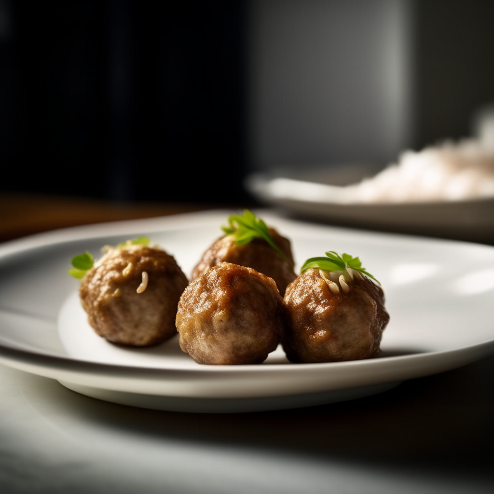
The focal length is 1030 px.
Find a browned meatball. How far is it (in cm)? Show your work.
Pixel: (230, 316)
Opposite edges: (177, 328), (282, 304)
Size in the image = √((282 - 177)² + (328 - 304)²) = 108 px
True size ≈ 4.1 cm
Distance from the camera = focal length × true size / size in the image = 1030 × 4.1 / 108 = 39.1 cm
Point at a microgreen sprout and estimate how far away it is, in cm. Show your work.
Pixel: (336, 263)
Opposite edges: (305, 261), (379, 283)
Size in the image = √((379 - 305)² + (283 - 261)²) = 77 px
True size ≈ 3.0 cm
Distance from the camera = focal length × true size / size in the image = 1030 × 3.0 / 77 = 40.1 cm
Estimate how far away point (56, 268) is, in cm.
54.3
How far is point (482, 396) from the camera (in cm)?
38.5
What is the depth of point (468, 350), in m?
0.35
